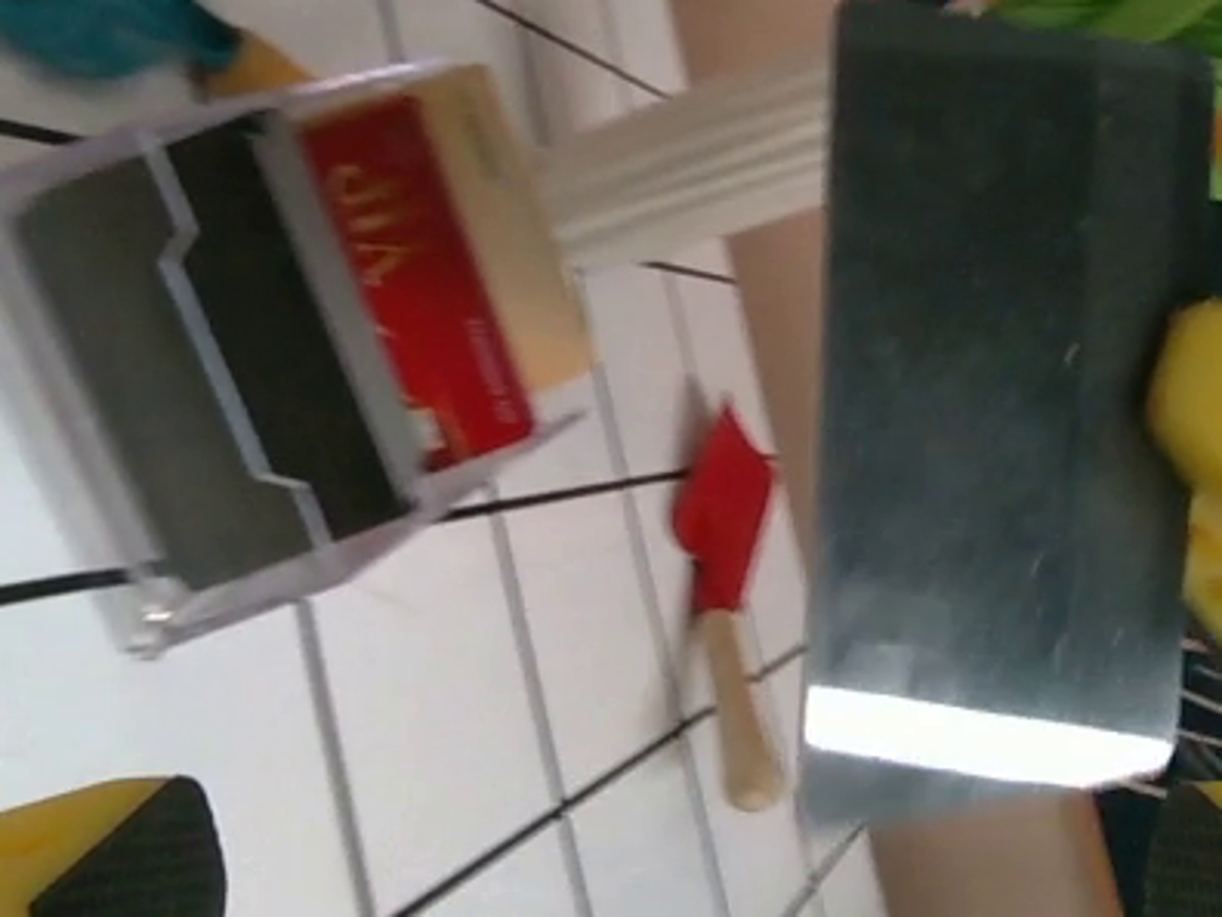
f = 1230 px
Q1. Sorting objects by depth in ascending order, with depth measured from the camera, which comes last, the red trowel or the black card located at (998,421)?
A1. The red trowel.

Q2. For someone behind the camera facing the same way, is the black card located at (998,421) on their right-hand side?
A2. Yes.

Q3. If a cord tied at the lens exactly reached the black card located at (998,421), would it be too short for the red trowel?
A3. Yes.

